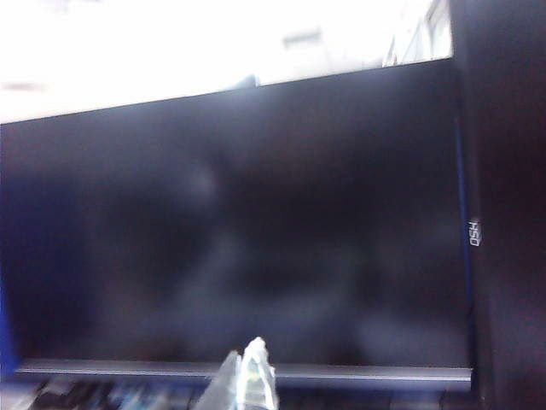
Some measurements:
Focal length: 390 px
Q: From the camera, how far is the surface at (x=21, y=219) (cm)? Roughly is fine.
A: 54
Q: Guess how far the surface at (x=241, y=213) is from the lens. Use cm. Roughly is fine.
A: 48
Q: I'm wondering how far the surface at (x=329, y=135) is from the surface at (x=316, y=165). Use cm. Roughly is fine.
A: 4
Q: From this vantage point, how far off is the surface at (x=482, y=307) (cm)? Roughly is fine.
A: 44
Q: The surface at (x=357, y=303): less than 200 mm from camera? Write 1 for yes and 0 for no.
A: 0
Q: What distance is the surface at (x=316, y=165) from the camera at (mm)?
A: 451
